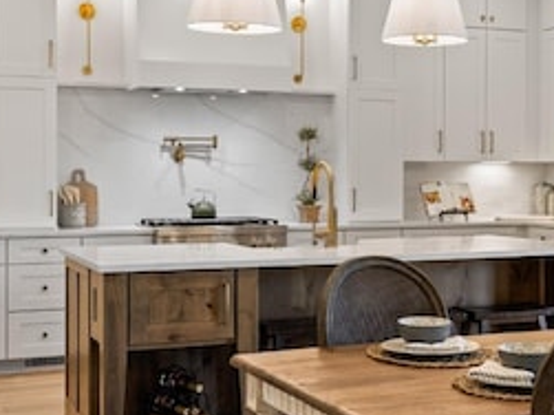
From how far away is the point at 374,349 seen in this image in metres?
2.89

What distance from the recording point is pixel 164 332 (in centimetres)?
427

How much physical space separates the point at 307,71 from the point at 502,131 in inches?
62.7

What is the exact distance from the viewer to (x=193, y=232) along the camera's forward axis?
22.3 feet

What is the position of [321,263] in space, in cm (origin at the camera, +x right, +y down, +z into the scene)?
(18, 23, 443)

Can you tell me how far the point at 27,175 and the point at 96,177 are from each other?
644mm

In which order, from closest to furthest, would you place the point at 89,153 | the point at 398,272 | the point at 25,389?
the point at 398,272
the point at 25,389
the point at 89,153

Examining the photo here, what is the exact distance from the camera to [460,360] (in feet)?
8.85

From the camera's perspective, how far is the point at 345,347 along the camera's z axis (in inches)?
118

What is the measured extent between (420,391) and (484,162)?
231 inches

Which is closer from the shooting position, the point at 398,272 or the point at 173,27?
the point at 398,272

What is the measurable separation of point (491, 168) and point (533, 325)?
143 inches

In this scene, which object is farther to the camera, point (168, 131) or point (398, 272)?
point (168, 131)

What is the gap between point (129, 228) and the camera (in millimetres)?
6888

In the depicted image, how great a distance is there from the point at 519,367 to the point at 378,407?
1.36 feet

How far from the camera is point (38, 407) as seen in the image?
18.7ft

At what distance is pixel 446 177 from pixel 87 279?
14.0 feet

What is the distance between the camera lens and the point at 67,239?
6.72 metres

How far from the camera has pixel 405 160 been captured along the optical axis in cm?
770

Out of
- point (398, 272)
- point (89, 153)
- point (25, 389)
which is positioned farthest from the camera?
point (89, 153)

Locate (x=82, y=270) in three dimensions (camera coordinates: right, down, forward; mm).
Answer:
(-796, 259, 4548)

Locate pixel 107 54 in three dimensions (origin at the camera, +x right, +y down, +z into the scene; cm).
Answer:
(-111, -102, 724)

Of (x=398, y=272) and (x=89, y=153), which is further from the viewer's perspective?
(x=89, y=153)
